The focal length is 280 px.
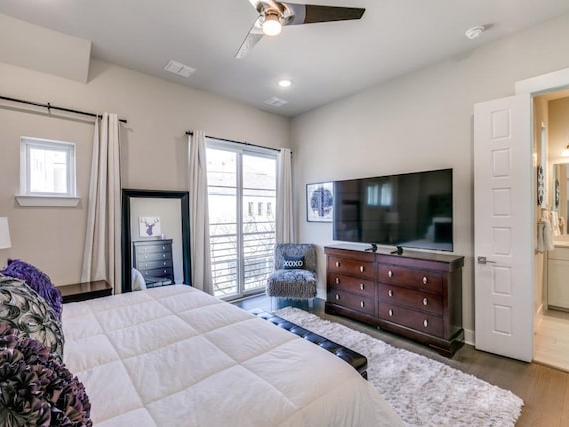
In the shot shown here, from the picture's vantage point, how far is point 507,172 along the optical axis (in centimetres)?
273

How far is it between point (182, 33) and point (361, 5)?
62.9 inches

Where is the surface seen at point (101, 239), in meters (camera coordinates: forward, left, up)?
(2.85, 1.93, -0.27)

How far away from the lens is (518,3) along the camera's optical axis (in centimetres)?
234

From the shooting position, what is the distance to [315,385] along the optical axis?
1.10 metres

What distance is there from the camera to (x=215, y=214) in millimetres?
4060

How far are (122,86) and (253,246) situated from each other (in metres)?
2.78

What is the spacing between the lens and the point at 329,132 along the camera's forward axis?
4.36m

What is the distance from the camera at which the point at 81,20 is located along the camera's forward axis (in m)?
2.33

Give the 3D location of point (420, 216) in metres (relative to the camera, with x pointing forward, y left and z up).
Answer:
(3.13, -1.48, -0.03)

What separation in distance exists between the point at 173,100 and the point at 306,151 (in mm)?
2184

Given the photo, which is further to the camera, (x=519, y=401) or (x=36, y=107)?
(x=36, y=107)

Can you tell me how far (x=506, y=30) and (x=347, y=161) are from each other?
2.06 meters

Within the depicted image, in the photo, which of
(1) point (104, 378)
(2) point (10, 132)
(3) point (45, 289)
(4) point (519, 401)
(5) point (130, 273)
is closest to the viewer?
(1) point (104, 378)

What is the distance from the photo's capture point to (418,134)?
3409 millimetres

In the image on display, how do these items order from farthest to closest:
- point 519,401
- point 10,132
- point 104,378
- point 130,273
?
point 130,273
point 10,132
point 519,401
point 104,378

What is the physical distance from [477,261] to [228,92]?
11.9ft

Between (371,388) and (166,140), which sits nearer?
(371,388)

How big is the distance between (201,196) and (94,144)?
1.32 meters

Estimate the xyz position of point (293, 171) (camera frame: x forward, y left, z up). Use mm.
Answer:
(4908, -150, 737)

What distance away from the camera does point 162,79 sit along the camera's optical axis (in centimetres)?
343

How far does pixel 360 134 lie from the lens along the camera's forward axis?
3.97 metres

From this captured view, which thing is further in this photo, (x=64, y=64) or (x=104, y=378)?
(x=64, y=64)
